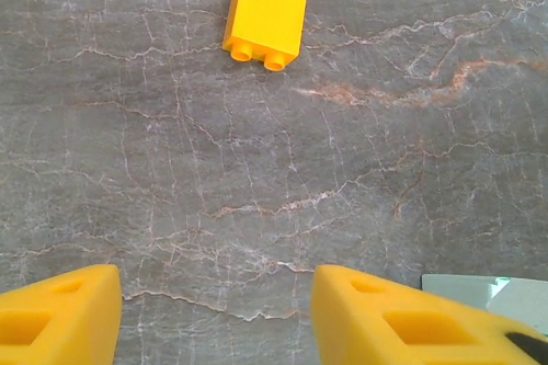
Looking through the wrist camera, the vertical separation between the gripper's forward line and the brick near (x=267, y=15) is 3.3 cm up.
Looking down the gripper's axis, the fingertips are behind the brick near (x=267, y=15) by 12.3 cm.
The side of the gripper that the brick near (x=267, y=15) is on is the right.
